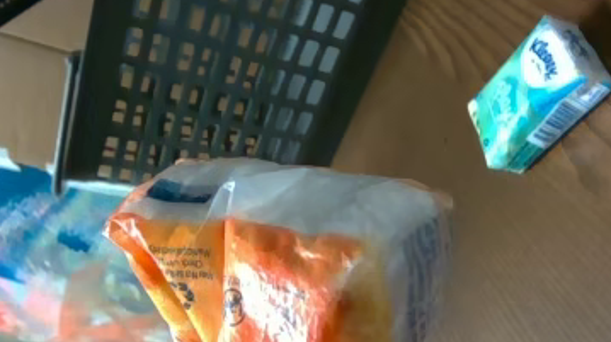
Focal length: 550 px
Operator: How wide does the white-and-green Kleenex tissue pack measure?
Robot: It's about 5.2 centimeters across.
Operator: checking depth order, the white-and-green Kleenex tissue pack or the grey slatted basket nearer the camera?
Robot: The white-and-green Kleenex tissue pack is in front.
